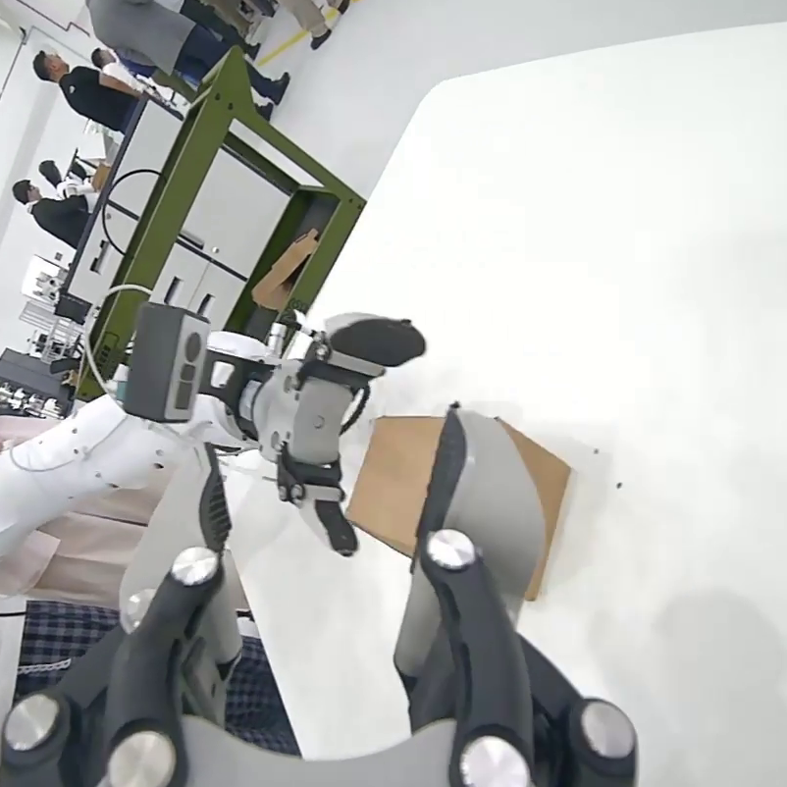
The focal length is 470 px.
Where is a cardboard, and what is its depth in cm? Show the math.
Position in the image: (271, 291)
Opposite edges: (264, 307), (300, 236)
Span in the image = sqrt((300 - 264)^2 + (307 - 236)^2) = 80 px
Real span ≈ 18.7 cm
Distance from the camera = focal length * real span / span in the image = 470 * 18.7 / 80 = 109.9 cm
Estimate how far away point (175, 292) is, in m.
1.64
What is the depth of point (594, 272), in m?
0.29
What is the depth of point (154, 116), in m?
1.39
